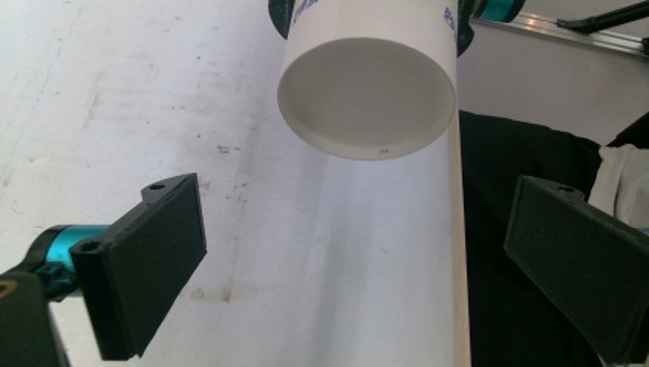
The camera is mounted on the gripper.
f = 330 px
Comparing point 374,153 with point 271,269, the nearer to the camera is point 374,153.
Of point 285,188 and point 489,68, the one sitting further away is point 489,68.
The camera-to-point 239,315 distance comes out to 20cm.
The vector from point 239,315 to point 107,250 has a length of 15cm.
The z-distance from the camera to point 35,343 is 5cm.
